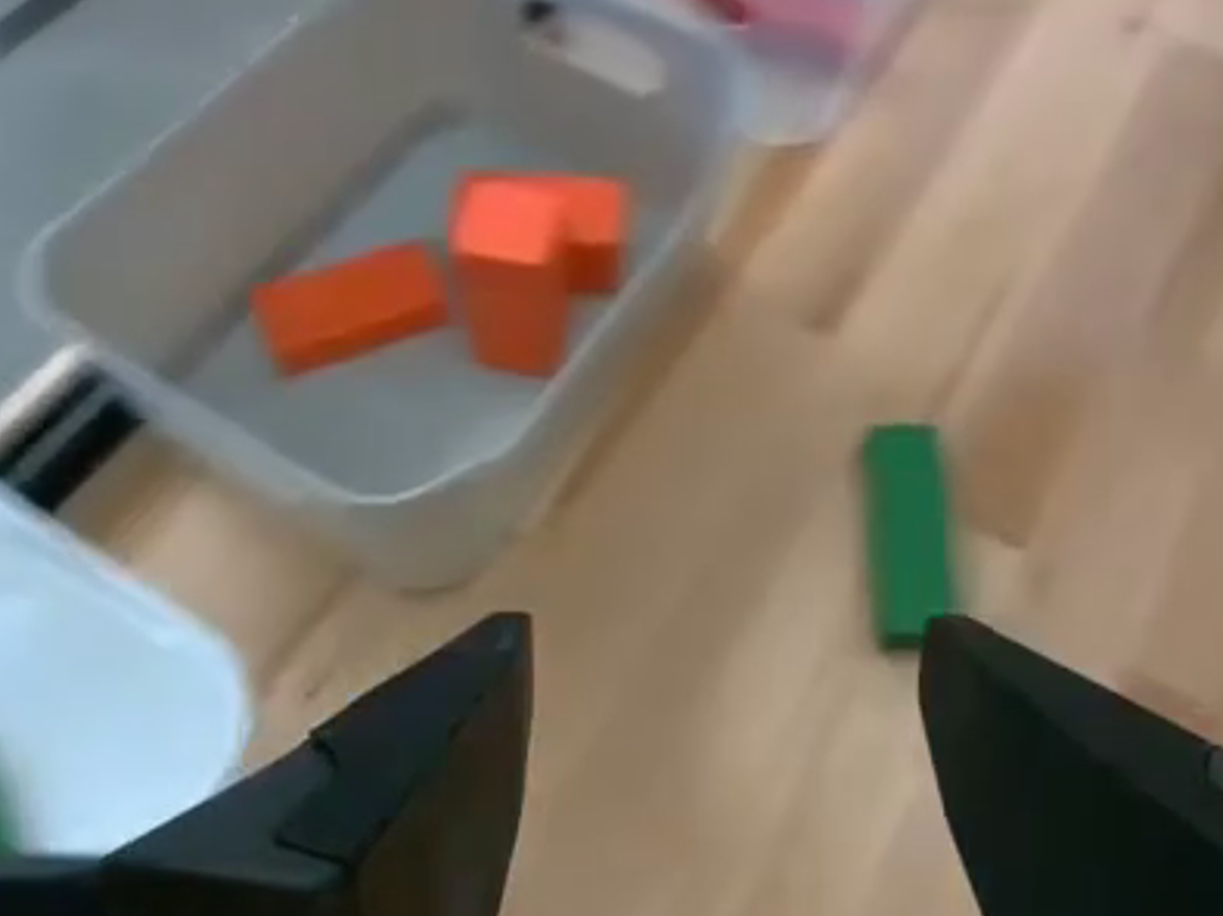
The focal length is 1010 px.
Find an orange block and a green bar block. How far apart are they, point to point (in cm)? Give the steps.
Orange block: at (346, 308), depth ≈ 34.2 cm
Green bar block: at (911, 557), depth ≈ 31.5 cm
Offset across the image ≈ 20.3 cm
Depth offset = 34.2 - 31.5 = 2.7 cm
Straight-line distance = √(offset across the image² + depth offset²) = √(20.3² + 2.7²) = 20.5 cm
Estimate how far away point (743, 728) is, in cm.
29.9
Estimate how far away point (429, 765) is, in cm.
7.0
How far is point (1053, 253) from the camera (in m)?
0.394
